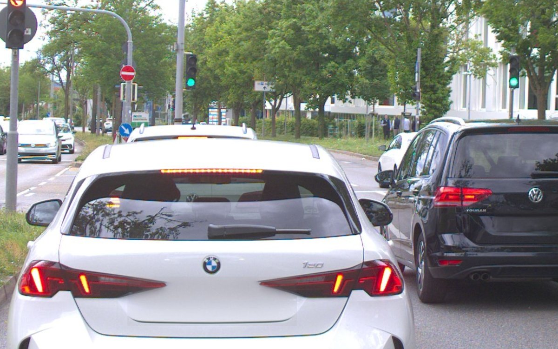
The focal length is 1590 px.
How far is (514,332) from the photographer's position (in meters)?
12.3

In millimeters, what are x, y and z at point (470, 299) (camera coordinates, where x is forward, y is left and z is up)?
(12847, -1538, -1000)

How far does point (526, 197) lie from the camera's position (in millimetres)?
12729

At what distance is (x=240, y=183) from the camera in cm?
679

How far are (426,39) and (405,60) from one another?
3.46 metres

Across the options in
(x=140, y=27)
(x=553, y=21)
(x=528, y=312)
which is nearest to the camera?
(x=528, y=312)

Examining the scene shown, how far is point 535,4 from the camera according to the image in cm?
4114

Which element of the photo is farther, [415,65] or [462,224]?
[415,65]

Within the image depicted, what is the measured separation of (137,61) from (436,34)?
13.2m

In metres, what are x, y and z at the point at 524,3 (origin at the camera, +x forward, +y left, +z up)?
(37.85, -5.82, 4.02)

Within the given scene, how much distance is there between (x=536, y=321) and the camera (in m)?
13.1

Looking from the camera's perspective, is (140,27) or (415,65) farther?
(415,65)

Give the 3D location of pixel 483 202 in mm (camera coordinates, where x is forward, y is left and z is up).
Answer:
(12836, -1645, -226)

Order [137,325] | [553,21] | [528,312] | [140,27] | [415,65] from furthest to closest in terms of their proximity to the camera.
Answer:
[415,65] > [140,27] > [553,21] > [528,312] > [137,325]

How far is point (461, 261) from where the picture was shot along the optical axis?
13.0 m

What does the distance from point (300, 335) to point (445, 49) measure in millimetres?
58986

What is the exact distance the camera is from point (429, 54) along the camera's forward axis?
64.5 meters

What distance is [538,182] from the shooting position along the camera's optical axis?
1275 centimetres

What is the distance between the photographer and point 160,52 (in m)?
65.4

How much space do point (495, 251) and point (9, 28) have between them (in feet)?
37.8

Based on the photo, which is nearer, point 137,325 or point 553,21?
point 137,325

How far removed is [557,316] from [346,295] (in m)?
7.16

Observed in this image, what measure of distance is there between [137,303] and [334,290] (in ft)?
2.66
